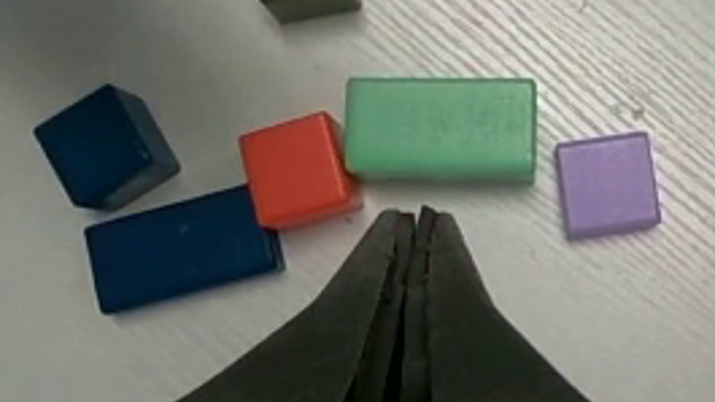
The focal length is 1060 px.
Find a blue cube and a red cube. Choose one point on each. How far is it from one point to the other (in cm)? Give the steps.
Blue cube: at (106, 141), depth: about 33.3 cm
Red cube: at (300, 168), depth: about 32.8 cm
Offset in the image plane: about 6.3 cm
Depth offset = 33.3 - 32.8 = 0.5 cm
Distance = sqrt(offset in the image plane^2 + depth offset^2) = sqrt(6.3^2 + 0.5^2) = 6.3 cm
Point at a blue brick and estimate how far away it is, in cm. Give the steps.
Location: (182, 249)
Opposite edges: (93, 272), (260, 228)
Apparent size = sqrt((260 - 93)^2 + (272 - 228)^2) = 173 px
Physical size: about 5.7 cm
Distance = focal length * physical size / apparent size = 1060 * 5.7 / 173 = 34.9 cm
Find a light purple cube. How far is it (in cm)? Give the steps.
Location: (608, 184)
Opposite edges: (600, 139), (614, 235)
Apparent size = sqrt((614 - 600)^2 + (235 - 139)^2) = 97 px
Physical size: about 3.1 cm
Distance = focal length * physical size / apparent size = 1060 * 3.1 / 97 = 33.9 cm
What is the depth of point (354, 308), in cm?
10.5
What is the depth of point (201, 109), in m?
0.363
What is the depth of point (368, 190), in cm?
35.5
